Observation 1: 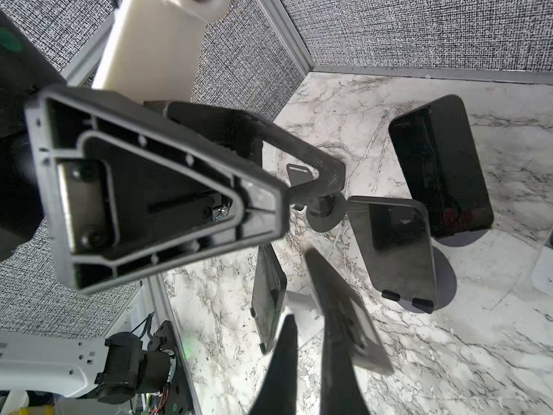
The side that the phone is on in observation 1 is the right.
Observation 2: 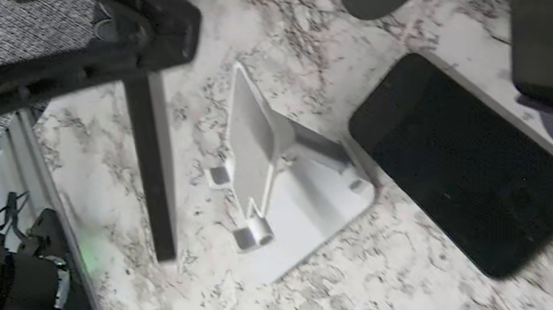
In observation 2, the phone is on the right.
